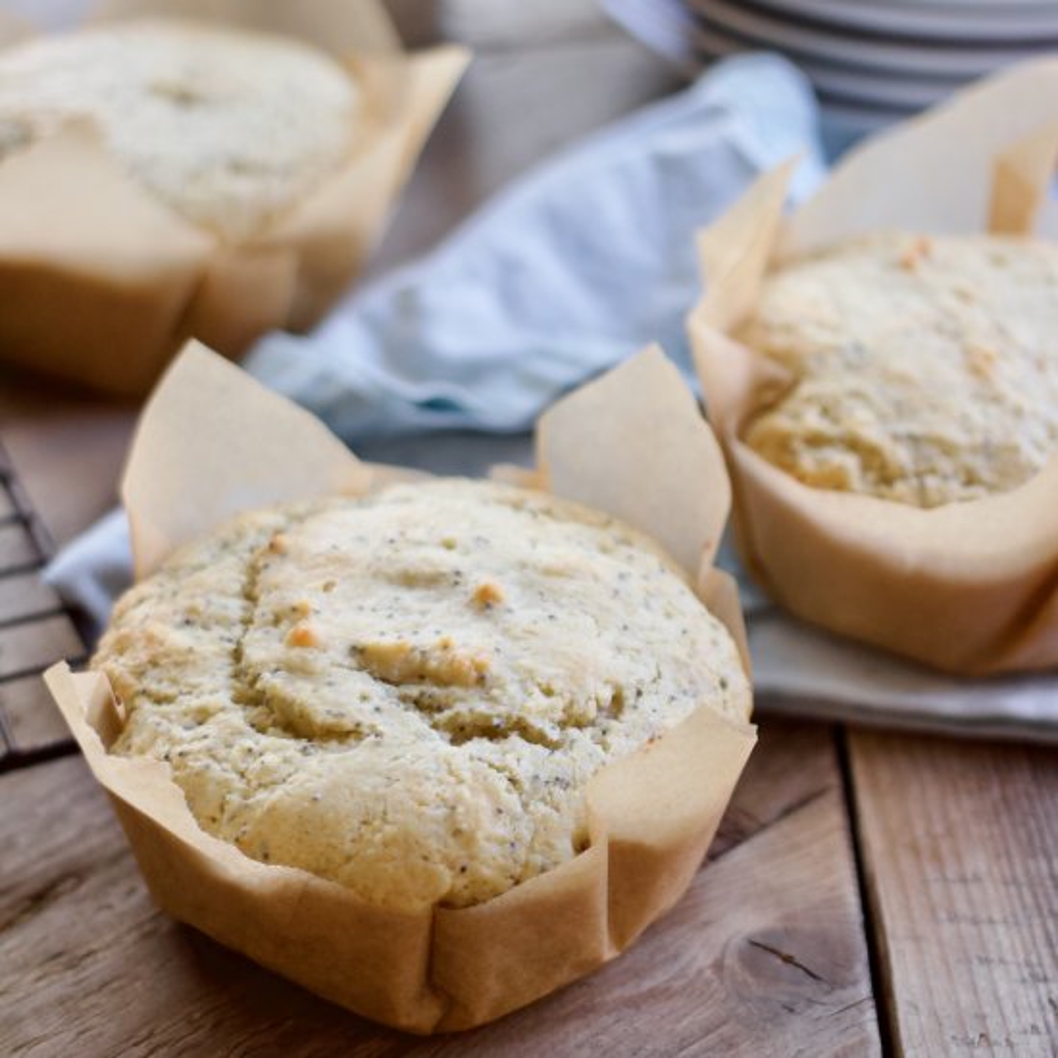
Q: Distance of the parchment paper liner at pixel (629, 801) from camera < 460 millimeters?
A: yes
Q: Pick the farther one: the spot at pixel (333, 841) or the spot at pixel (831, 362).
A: The spot at pixel (831, 362) is more distant.
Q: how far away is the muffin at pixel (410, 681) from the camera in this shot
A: Approximately 347 millimeters.
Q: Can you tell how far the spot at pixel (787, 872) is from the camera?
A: About 367 millimeters.
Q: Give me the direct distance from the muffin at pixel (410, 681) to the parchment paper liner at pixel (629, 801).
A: Close to 42 millimeters.
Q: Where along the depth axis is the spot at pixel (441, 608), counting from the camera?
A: I'd say 358 millimeters.
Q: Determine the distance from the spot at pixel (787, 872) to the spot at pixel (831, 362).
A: That's roughly 98 millimeters.
